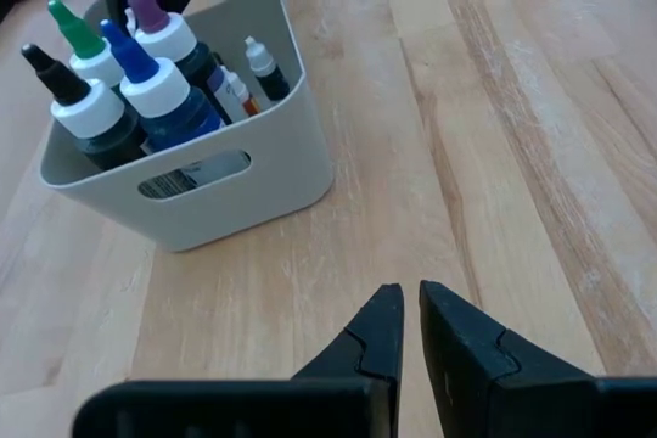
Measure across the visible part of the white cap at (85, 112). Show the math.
True size: about 2.6 cm
Opposite edges: (66, 127), (112, 92)
Apparent size = sqrt((112 - 66)^2 + (127 - 92)^2) = 58 px
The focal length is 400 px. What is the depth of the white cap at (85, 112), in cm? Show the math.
Depth = focal length * true size / apparent size = 400 * 2.6 / 58 = 17.9 cm
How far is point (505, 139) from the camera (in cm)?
24.5
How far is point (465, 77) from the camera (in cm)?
28.2
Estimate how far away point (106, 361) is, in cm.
21.8
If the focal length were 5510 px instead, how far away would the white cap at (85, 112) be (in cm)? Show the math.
Depth = focal length * true size / apparent size = 5510 * 2.6 / 58 = 247.0 cm
